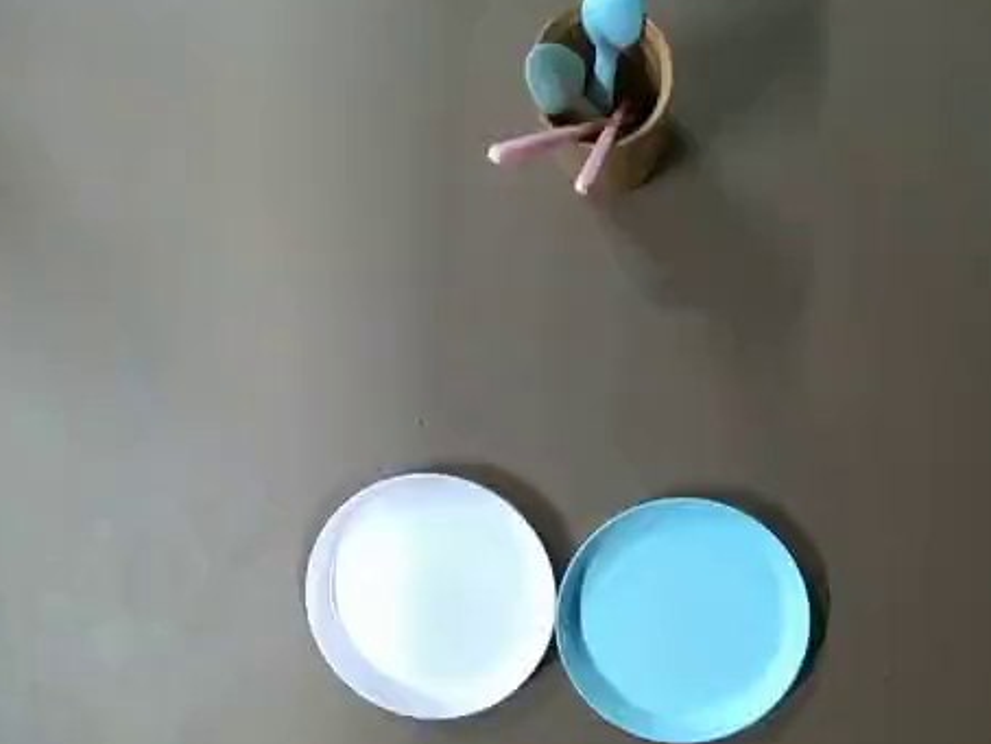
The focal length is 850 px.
<question>Find the true width of the white plate.</question>
<answer>about 185mm</answer>
<question>Let me know the depth of the white plate.</question>
<answer>about 629mm</answer>
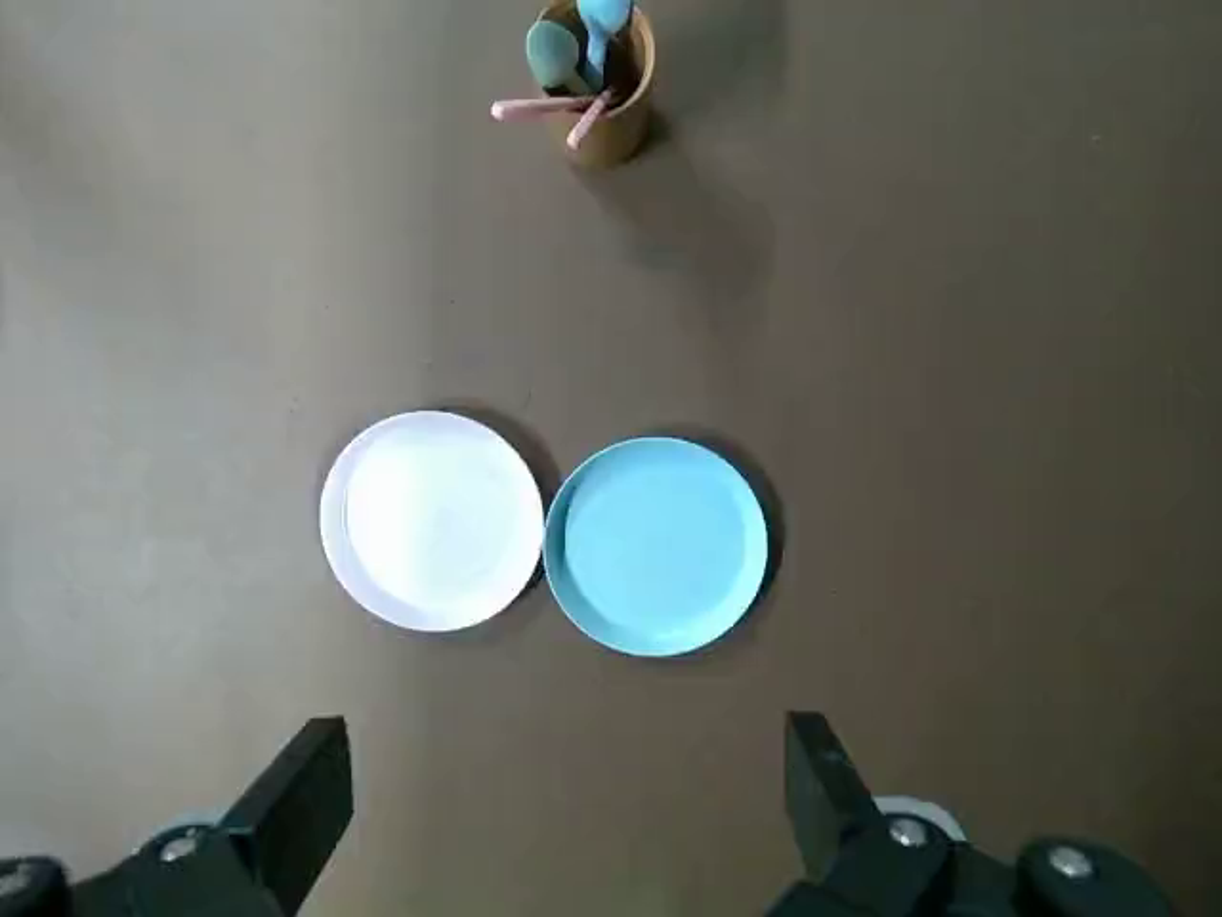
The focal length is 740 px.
<question>Let me know the depth of the white plate.</question>
<answer>about 617mm</answer>
